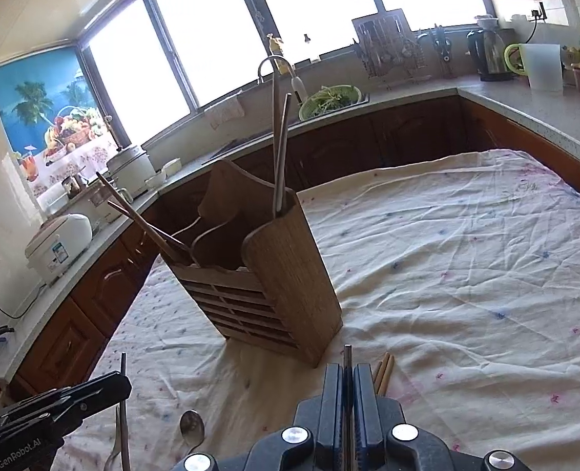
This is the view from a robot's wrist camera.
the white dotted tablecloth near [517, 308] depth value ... 21.7cm
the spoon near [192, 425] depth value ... 25.3cm
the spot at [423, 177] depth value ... 48.1cm
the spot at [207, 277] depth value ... 27.3cm
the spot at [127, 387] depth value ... 17.4cm
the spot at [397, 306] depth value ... 28.7cm
